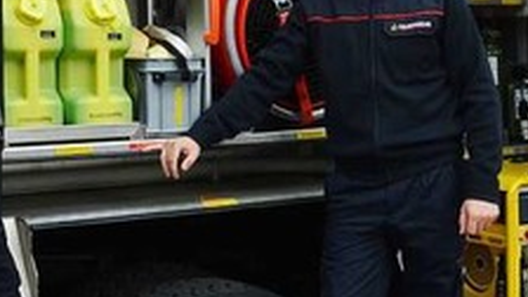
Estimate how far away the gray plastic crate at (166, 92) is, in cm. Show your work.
Opposite edges: (166, 57), (166, 136)
Real size ≈ 23.8 cm
Apparent size = 136 − 57 = 79 px
Focal length ≈ 1190 px
Depth = focal length × real size / apparent size = 1190 × 23.8 / 79 = 358.5 cm
